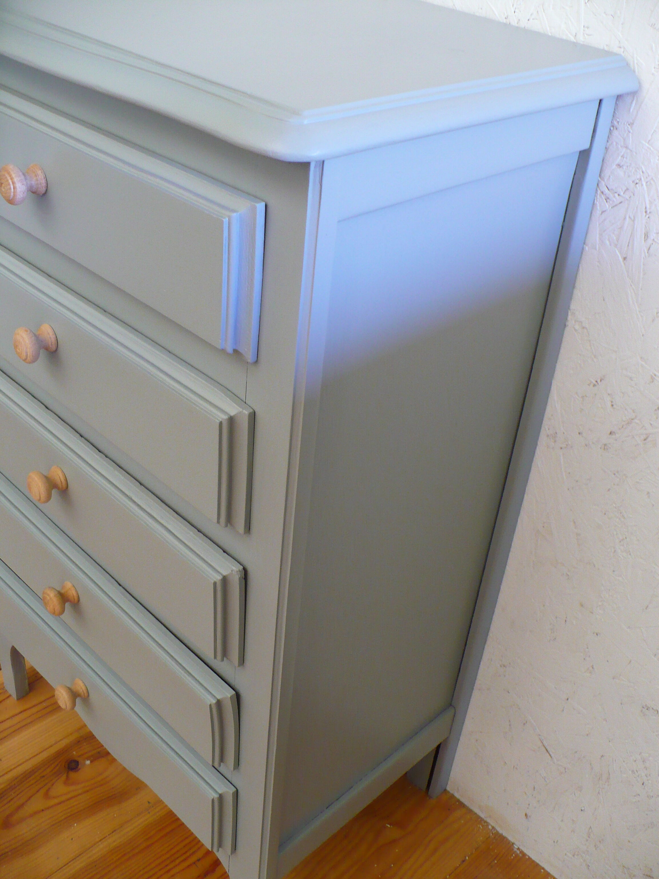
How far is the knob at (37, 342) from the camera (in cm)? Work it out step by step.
Edges: (12, 343), (58, 343)
Actual size ≈ 4.3 cm
Apparent size = 58 - 12 = 46 px
Focal length ≈ 940 px
Depth = focal length · actual size / apparent size = 940 · 4.3 / 46 = 87.9 cm
